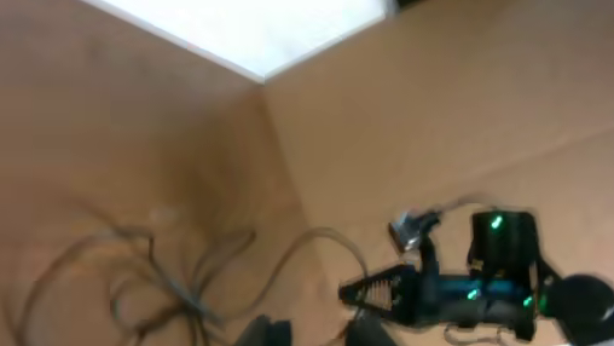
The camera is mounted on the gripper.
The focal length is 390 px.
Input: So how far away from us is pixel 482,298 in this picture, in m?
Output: 0.402 m
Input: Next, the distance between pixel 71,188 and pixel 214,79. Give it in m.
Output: 0.453 m
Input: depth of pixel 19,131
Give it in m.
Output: 0.375 m
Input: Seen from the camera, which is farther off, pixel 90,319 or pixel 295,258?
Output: Pixel 295,258
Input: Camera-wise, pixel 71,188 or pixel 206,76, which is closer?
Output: Pixel 71,188
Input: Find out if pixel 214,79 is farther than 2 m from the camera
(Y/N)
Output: N
